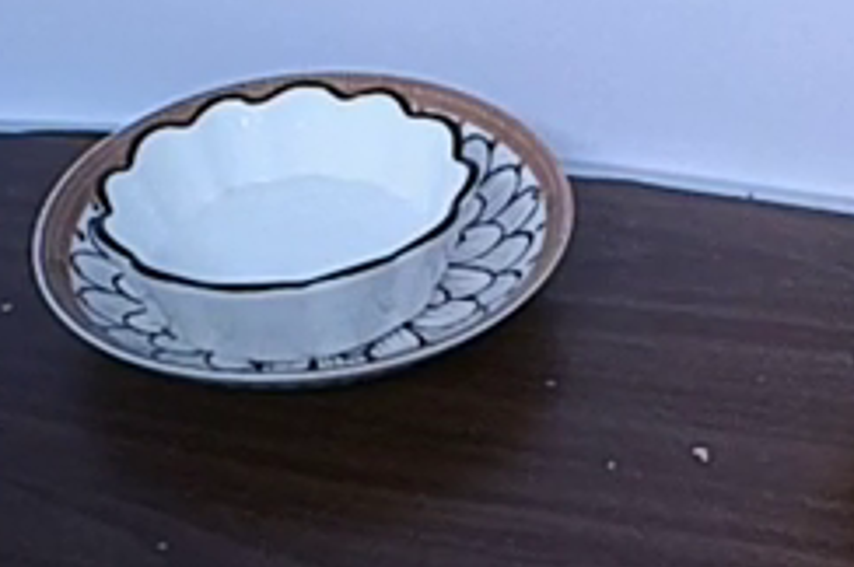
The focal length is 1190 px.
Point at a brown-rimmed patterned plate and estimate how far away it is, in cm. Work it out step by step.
Location: (505, 253)
Edges: (36, 231), (568, 231)
Span in the image = 568 - 36 = 532 px
Actual span ≈ 20.4 cm
Depth = focal length × actual span / span in the image = 1190 × 20.4 / 532 = 45.6 cm
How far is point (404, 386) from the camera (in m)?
0.425
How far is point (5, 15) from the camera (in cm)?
57.8
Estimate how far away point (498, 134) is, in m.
0.466
